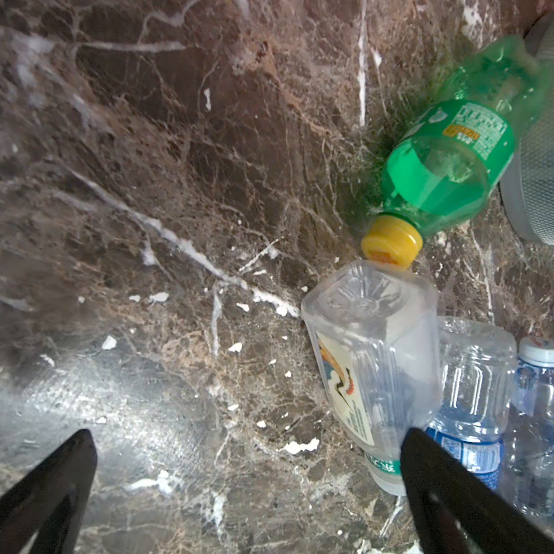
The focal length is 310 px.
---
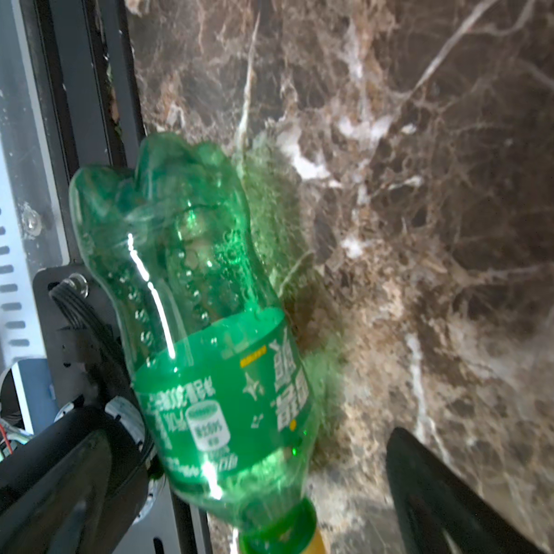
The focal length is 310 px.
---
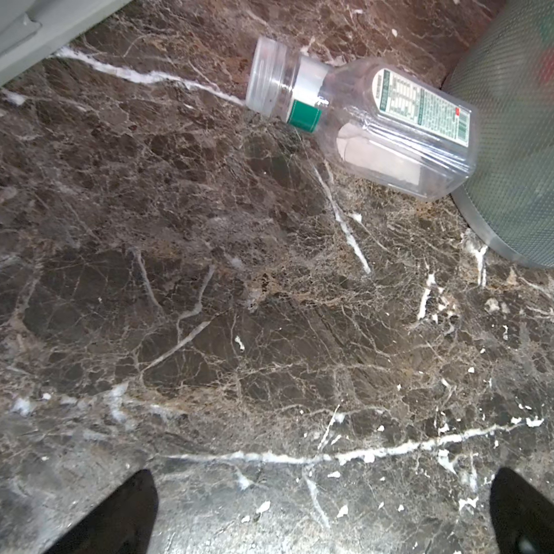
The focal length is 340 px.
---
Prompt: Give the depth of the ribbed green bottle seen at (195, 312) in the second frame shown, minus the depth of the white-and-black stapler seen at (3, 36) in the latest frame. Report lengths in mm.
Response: -85 mm.

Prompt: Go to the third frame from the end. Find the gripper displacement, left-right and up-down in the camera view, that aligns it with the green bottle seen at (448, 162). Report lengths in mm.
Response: Right 116 mm / up 59 mm.

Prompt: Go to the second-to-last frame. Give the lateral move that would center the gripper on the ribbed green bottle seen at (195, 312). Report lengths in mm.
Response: Left 15 mm.

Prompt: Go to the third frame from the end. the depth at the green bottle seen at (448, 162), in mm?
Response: 173 mm.

